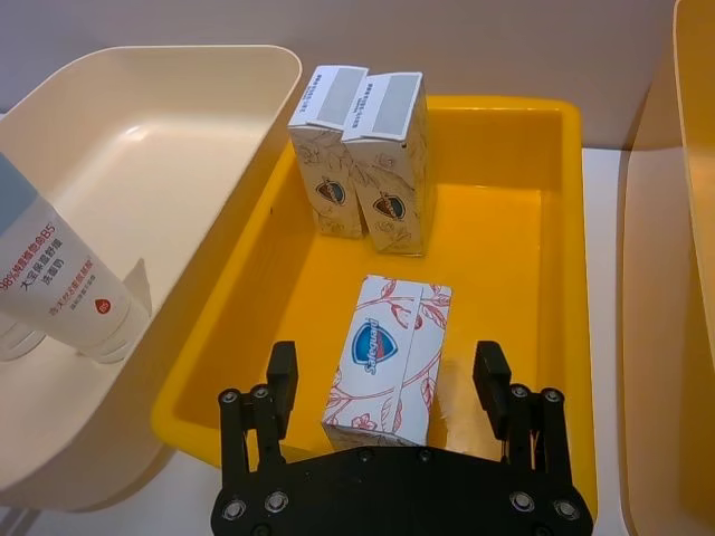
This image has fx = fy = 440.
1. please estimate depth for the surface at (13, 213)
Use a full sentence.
The surface at (13, 213) appears at a camera distance of 22.0cm.
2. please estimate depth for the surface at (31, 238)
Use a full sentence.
The surface at (31, 238) appears at a camera distance of 22.8cm.
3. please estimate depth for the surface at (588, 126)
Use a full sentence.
The surface at (588, 126) appears at a camera distance of 33.1cm.
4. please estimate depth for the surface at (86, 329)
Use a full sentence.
The surface at (86, 329) appears at a camera distance of 26.2cm.
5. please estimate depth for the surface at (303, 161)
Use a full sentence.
The surface at (303, 161) appears at a camera distance of 26.5cm.
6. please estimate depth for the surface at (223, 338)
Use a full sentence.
The surface at (223, 338) appears at a camera distance of 22.5cm.
